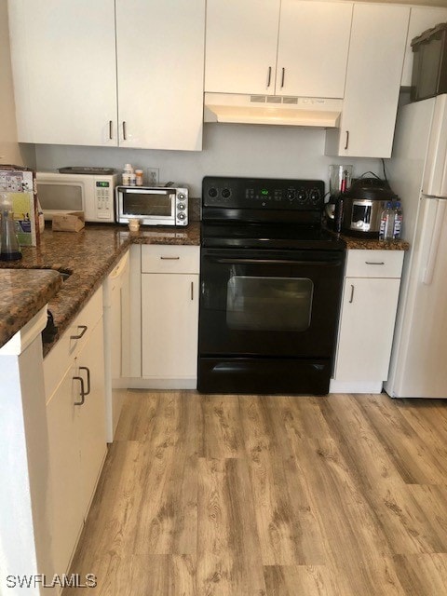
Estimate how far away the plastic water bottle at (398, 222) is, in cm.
266.2
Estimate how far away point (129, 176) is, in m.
2.844
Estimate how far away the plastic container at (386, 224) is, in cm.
265.8
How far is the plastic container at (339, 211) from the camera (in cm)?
280.3
